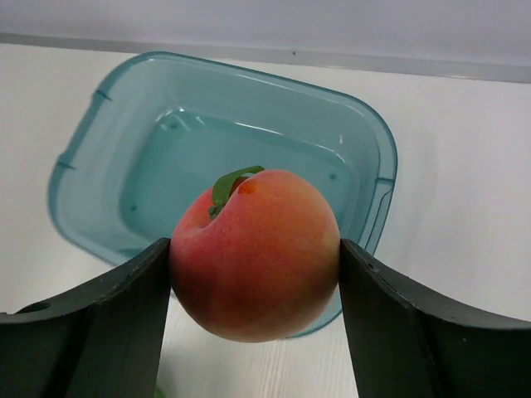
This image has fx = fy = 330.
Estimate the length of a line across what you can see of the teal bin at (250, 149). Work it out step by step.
Real size ≈ 37.4 cm
Edges: (56, 163), (394, 144)
Apparent size = √((394 − 56)² + (163 − 144)²) = 339 px
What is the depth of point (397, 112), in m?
0.40
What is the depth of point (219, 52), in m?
0.48
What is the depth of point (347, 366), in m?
0.34
